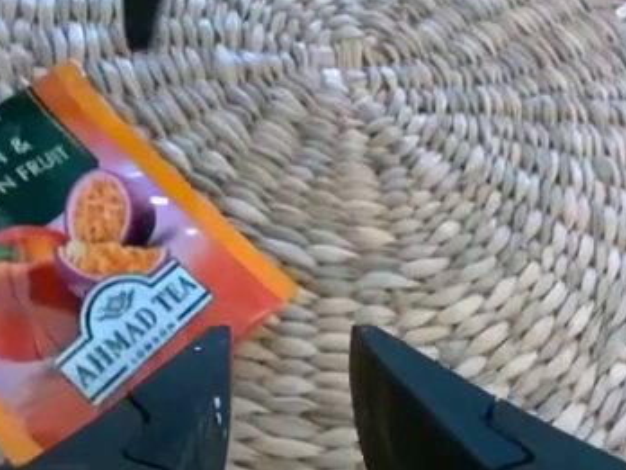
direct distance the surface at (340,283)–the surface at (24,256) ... 70 mm
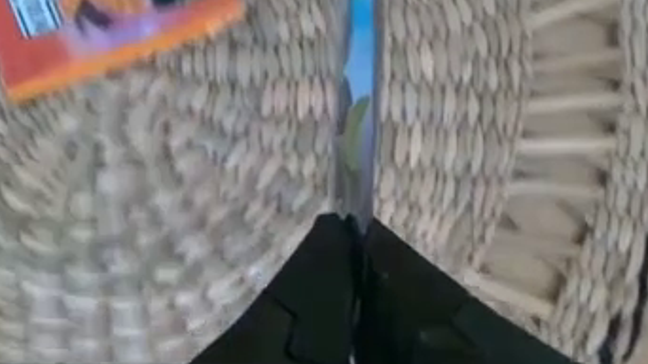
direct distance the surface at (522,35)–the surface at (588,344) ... 104 mm
